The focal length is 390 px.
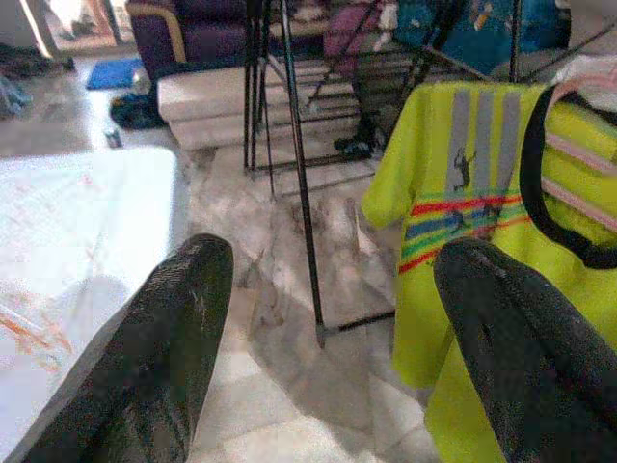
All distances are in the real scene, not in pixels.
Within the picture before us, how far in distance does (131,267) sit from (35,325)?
49 mm

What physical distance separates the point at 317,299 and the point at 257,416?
0.28 m

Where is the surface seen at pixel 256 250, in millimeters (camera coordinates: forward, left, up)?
(1211, 168, -60)

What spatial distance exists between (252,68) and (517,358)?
43.57 inches

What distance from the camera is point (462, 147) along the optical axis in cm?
44.0

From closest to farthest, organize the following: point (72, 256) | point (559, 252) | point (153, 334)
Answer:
1. point (153, 334)
2. point (72, 256)
3. point (559, 252)

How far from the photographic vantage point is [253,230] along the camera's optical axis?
1.28 meters

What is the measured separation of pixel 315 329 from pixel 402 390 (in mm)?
240

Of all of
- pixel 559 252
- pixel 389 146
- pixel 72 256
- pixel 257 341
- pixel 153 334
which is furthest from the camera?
pixel 257 341

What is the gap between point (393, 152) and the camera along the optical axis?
0.50 metres

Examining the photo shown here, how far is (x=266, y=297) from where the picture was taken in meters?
1.07

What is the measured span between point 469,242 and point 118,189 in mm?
238

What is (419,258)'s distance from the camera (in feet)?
1.79

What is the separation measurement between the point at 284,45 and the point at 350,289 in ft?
2.11

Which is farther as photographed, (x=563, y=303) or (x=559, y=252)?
(x=559, y=252)

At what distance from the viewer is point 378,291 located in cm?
108.9

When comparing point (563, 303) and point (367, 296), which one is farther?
point (367, 296)

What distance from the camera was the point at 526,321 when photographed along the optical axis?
6.5cm

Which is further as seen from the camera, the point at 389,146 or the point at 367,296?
the point at 367,296

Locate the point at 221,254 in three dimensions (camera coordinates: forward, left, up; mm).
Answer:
(90, 21, -5)

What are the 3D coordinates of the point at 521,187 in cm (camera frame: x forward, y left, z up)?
(39.3, -21.2, 4.4)

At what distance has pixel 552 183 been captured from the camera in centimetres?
37.1

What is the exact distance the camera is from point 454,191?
1.526 ft
